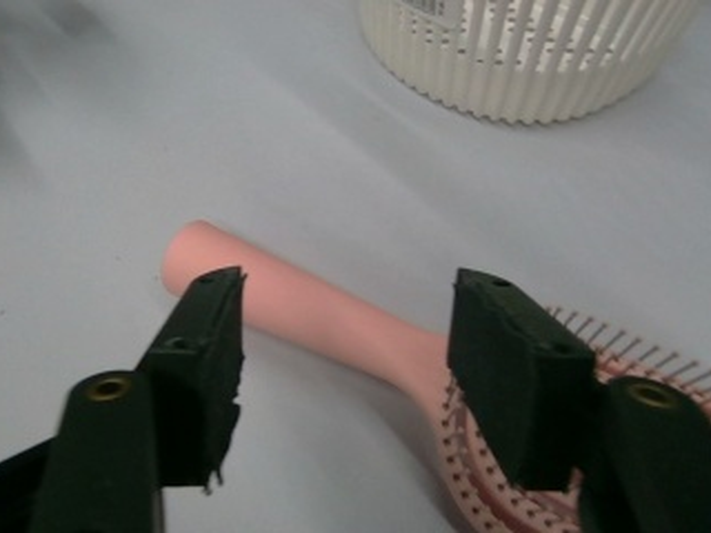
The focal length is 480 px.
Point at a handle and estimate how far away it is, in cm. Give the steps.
Position in the image: (307, 303)
Opposite edges: (169, 244), (444, 383)
Apparent span = sqrt((444 - 169)^2 + (383 - 244)^2) = 308 px
Real span: about 10.4 cm
Distance = focal length * real span / apparent span = 480 * 10.4 / 308 = 16.2 cm
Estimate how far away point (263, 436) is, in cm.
16.5
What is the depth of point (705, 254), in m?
0.17
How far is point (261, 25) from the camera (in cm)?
28.0
